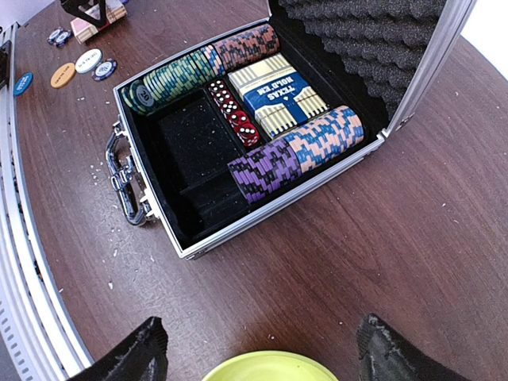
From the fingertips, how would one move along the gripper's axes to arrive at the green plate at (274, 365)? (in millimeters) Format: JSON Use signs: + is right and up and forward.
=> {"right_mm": 12, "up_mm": -123, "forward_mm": 53}
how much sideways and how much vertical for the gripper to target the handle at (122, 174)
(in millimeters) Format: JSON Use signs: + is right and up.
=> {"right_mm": -133, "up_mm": 4}
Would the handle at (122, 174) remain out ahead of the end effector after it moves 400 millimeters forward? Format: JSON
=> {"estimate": false}
